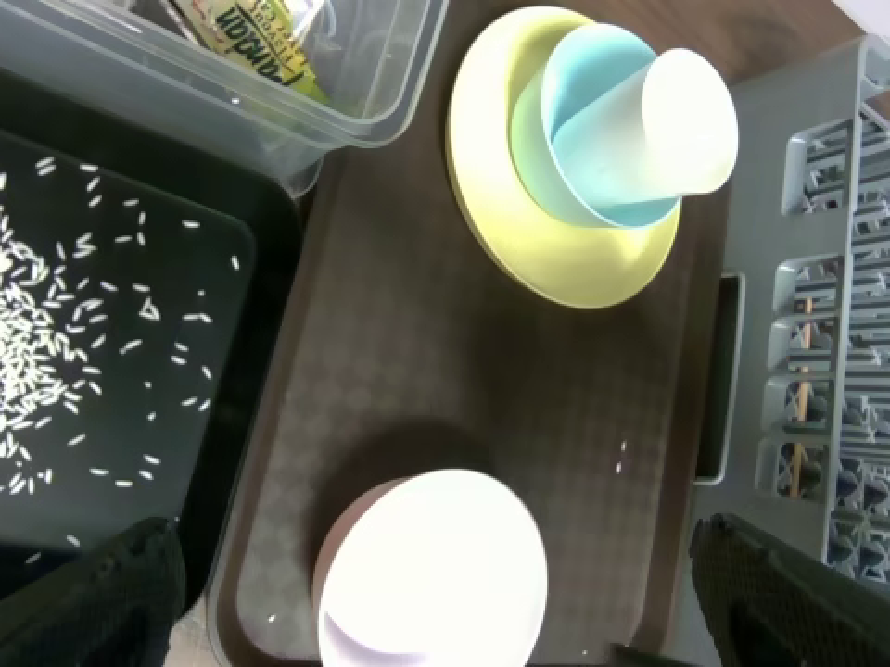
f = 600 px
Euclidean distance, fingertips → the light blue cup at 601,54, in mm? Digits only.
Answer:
343
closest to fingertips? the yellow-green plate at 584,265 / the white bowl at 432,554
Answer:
white bowl
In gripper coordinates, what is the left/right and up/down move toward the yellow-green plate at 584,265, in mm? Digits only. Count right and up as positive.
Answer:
96, -58
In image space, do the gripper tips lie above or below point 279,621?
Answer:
Above.
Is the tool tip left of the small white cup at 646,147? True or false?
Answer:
True.
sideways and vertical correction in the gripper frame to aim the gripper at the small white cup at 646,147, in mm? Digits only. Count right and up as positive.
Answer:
105, 25
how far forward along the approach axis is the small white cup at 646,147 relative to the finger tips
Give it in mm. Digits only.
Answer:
239
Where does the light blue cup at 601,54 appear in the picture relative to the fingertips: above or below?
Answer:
Above.
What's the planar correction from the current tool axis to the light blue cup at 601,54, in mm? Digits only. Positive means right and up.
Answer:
99, 65
